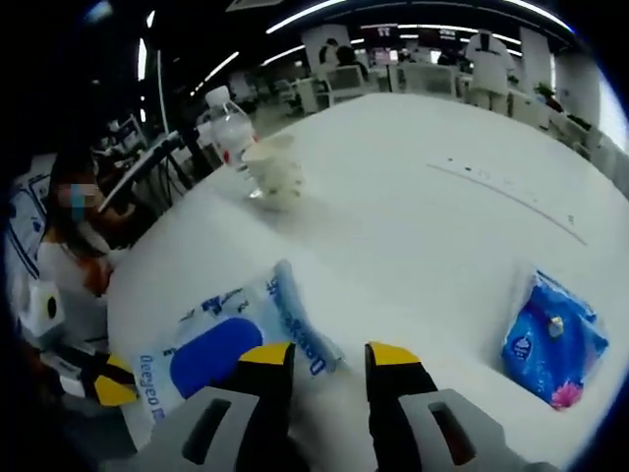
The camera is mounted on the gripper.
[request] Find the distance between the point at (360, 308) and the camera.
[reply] 158 mm
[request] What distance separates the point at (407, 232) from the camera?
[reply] 196 mm
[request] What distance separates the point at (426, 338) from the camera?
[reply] 128 mm
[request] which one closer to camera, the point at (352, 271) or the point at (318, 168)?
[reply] the point at (352, 271)
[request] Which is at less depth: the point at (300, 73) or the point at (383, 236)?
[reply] the point at (383, 236)
